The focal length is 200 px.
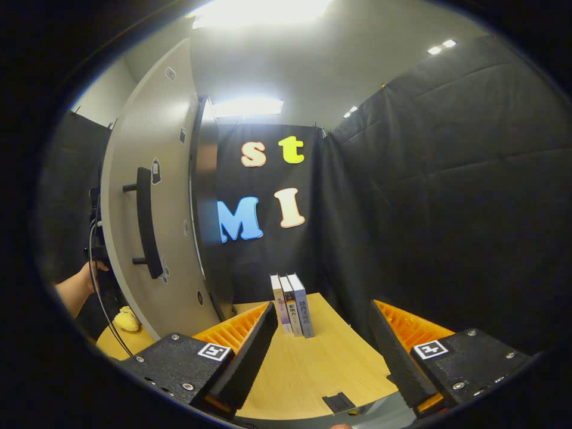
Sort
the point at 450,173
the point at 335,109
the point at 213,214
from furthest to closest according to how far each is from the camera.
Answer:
1. the point at 335,109
2. the point at 213,214
3. the point at 450,173

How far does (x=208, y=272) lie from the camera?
47.6 centimetres

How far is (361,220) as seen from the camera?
0.926 meters

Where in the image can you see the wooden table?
[322,369]

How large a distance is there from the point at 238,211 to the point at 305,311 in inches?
32.38

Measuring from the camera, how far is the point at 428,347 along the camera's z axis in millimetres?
46

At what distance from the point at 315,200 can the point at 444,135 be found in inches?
35.95

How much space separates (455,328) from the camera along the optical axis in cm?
34.7

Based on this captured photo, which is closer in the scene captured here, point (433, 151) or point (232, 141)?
point (433, 151)

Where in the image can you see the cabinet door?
(148,238)

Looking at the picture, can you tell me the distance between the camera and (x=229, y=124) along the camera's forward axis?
126.3 centimetres

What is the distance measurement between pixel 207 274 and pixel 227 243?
0.681 meters

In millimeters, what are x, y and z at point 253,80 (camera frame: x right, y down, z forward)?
(-550, -2007, 1942)

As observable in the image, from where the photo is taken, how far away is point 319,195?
1.250 m

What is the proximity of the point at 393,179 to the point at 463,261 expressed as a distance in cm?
46.9

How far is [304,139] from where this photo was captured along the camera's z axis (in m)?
1.379

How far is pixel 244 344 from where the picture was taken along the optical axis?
81 millimetres

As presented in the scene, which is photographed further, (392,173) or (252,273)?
(252,273)

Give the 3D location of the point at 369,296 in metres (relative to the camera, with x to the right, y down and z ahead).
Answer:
(0.410, 0.482, 0.829)
